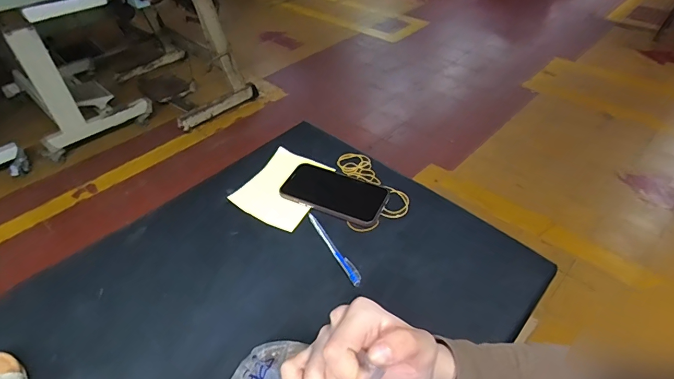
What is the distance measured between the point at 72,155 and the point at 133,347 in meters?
1.65

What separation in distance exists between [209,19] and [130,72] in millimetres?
838

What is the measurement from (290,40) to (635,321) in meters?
2.37

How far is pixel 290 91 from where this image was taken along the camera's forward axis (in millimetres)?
2211

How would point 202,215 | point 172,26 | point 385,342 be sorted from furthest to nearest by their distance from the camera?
1. point 172,26
2. point 202,215
3. point 385,342

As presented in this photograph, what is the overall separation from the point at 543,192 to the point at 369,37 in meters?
1.69

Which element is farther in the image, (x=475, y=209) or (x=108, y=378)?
(x=475, y=209)

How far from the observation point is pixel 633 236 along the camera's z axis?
142.6cm

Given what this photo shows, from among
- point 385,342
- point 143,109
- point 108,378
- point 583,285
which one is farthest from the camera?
point 143,109

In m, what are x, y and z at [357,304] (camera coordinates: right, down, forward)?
(0.015, 0.081, 0.276)

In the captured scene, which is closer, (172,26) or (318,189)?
(318,189)

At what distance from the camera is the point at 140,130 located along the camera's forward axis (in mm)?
1839

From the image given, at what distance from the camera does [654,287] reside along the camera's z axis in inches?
52.13

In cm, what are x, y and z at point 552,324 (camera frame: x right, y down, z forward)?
(73.4, 46.0, 133.0)

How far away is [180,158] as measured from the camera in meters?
1.83

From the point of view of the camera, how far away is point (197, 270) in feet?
1.68

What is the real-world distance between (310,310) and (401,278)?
123 millimetres

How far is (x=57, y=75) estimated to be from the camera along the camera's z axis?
156.2 cm

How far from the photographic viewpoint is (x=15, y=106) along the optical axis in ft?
6.33

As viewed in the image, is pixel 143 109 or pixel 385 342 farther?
pixel 143 109

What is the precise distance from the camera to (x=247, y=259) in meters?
0.52

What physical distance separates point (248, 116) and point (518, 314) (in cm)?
185.6

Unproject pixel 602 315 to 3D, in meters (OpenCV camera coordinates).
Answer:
(0.897, 0.424, 1.320)
